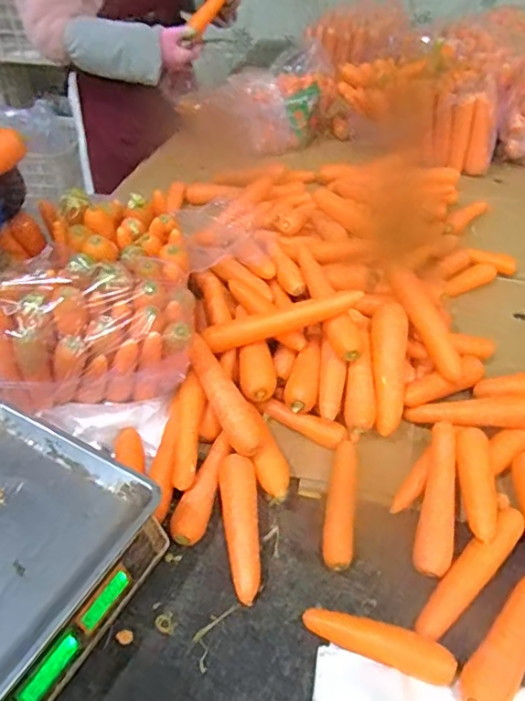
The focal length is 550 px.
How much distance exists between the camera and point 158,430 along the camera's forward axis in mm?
688

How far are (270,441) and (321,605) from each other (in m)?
0.181

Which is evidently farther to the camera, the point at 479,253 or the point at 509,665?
the point at 479,253

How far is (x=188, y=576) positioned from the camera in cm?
56.7

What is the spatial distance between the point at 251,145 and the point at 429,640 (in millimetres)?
1036

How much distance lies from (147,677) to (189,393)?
0.983 feet

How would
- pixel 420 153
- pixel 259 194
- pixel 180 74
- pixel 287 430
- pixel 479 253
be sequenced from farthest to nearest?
pixel 180 74, pixel 420 153, pixel 259 194, pixel 479 253, pixel 287 430

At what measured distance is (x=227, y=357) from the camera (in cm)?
71.8

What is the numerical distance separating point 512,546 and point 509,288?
468 mm

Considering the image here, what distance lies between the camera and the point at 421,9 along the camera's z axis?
1.660 metres

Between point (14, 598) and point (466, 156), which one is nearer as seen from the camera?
point (14, 598)

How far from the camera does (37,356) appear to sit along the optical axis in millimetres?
614

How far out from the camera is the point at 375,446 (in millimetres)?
679

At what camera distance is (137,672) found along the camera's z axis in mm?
499

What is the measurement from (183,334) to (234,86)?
815mm

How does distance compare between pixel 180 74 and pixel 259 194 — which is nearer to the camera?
pixel 259 194

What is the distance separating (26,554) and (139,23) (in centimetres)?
109.6

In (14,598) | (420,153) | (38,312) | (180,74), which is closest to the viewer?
(14,598)

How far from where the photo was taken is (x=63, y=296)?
60.2cm

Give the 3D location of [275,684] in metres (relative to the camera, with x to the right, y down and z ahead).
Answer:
(0.012, 0.300, 0.491)

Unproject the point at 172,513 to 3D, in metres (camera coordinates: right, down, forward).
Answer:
(-0.099, 0.180, 0.602)

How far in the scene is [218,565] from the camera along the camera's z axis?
22.69 inches

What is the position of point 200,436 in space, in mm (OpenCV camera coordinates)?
(-76, 105, 669)
